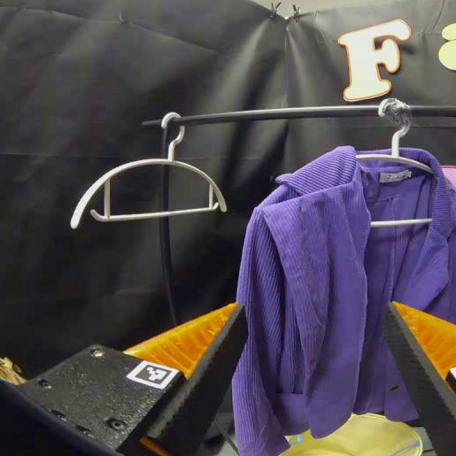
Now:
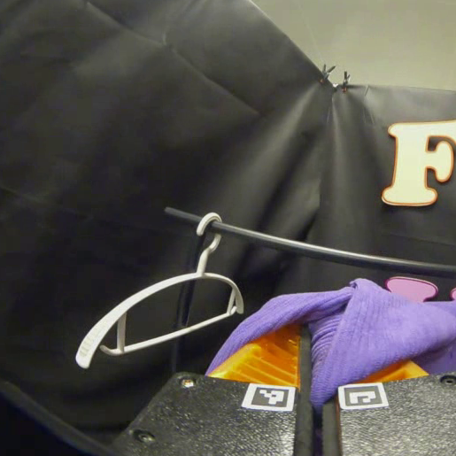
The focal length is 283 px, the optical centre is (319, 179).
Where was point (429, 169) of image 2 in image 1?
[380, 64]
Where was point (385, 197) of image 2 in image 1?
[346, 96]
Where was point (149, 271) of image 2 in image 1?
[150, 195]
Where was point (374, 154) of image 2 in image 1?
[330, 64]
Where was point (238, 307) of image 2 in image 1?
[220, 203]
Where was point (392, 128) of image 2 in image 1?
[341, 39]
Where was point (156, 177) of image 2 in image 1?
[139, 116]
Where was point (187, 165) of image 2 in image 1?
[162, 102]
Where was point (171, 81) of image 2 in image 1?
[134, 44]
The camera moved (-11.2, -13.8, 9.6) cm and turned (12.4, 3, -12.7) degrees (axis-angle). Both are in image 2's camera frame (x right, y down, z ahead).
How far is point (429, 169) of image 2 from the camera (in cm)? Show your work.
Same point in image 1: (380, 64)
Lens distortion: too large to triangulate
Depth by eye ≈ 79.0 cm
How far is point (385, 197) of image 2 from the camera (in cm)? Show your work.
Same point in image 1: (346, 96)
Lens distortion: too large to triangulate
Depth by eye ≈ 80.9 cm
